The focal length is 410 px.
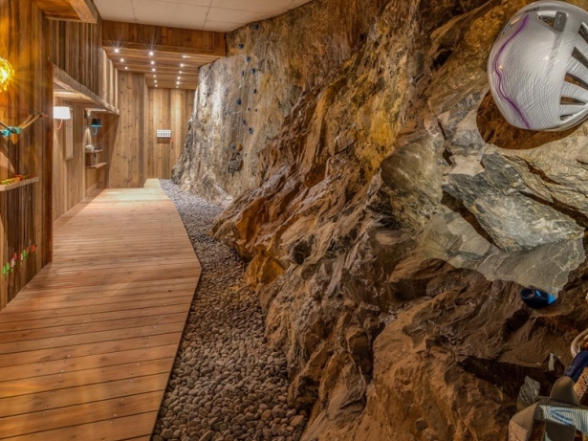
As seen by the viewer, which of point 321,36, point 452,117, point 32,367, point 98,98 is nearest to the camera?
point 452,117

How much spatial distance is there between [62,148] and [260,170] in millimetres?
3837

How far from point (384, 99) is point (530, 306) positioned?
8.31ft

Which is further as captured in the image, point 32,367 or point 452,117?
point 32,367

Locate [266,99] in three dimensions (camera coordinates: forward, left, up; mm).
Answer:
(7755, 530, 2295)

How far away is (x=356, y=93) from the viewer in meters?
4.30

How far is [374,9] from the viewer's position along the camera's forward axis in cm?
499

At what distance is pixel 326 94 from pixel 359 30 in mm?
977

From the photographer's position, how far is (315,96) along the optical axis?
612cm

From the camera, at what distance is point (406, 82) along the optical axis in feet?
10.9

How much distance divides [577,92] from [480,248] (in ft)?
3.07

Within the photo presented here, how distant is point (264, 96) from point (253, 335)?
5.48m

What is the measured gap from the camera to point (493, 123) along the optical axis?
6.27 feet

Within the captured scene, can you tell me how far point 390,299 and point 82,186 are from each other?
358 inches

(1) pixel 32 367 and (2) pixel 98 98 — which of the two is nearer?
(1) pixel 32 367

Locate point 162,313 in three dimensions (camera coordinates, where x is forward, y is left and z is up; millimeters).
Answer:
(3630, 1150, -799)

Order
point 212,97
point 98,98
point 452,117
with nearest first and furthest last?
point 452,117
point 98,98
point 212,97

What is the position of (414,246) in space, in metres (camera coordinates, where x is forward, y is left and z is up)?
(2.34, -0.67, -0.14)

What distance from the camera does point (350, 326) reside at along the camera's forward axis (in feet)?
7.94

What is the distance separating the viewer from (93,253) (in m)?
5.22

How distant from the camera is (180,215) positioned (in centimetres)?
810

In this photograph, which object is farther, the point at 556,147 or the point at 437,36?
the point at 437,36

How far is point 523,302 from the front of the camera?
1608 mm
